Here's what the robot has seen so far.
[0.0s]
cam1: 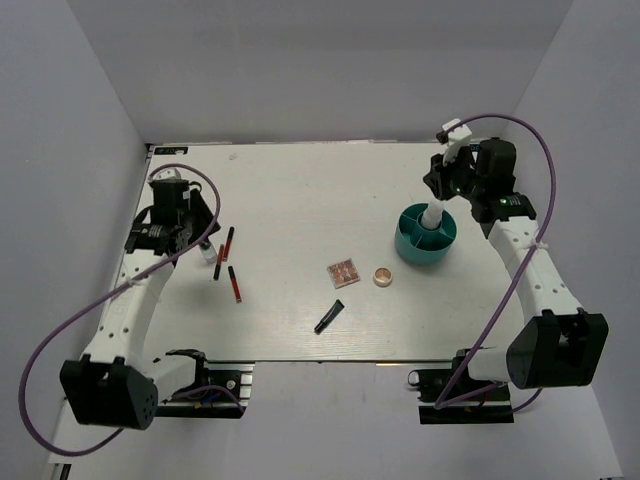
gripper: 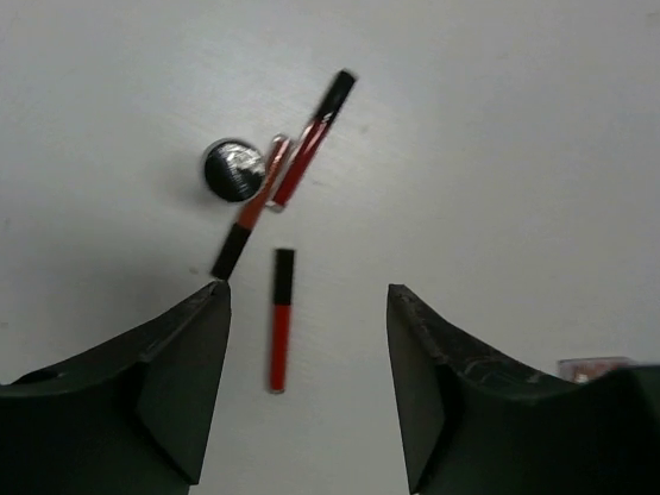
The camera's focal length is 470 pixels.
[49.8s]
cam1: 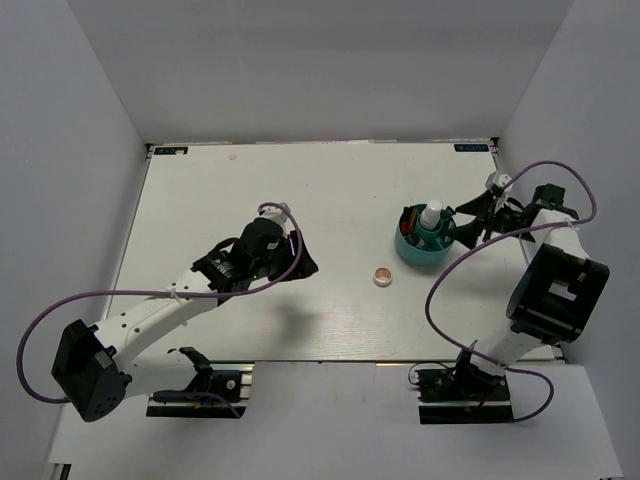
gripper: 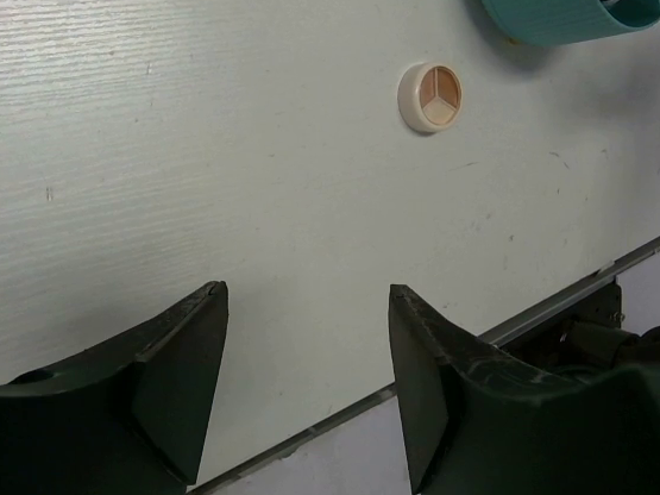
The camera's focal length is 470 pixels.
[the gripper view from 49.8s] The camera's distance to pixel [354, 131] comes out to 0.32m.
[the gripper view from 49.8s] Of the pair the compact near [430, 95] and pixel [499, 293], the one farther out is pixel [499, 293].
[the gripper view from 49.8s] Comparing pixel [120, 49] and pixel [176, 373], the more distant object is pixel [120, 49].
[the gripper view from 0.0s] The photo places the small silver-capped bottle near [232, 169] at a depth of 0.23m.
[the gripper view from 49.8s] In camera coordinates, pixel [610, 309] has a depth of 0.53m.
